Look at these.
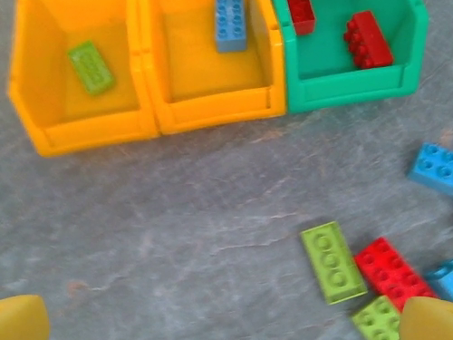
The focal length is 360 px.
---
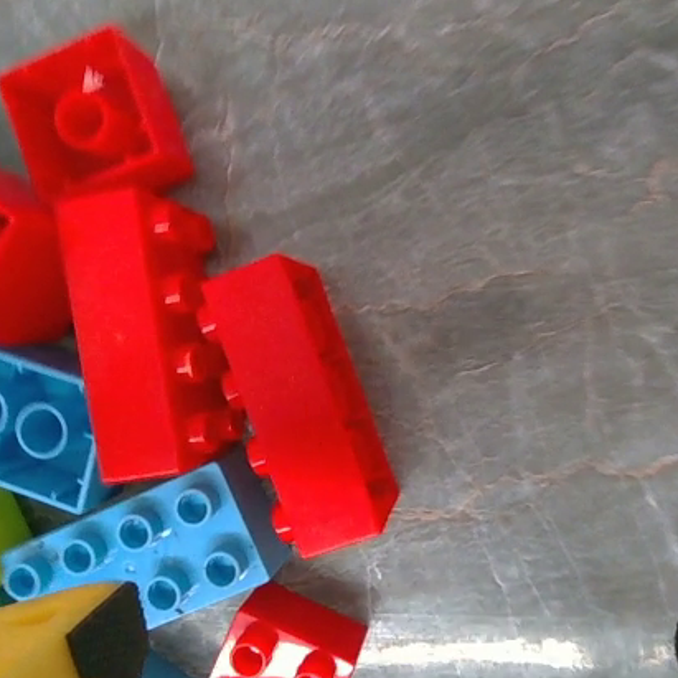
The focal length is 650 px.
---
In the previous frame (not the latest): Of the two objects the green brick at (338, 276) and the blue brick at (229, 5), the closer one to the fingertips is the green brick.
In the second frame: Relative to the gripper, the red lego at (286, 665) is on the left.
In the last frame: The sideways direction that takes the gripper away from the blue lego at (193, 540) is right.
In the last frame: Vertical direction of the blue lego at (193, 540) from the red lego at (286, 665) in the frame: up
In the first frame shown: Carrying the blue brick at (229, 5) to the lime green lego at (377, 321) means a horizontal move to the right in the frame.
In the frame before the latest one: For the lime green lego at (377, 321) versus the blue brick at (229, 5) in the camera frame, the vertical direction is down.
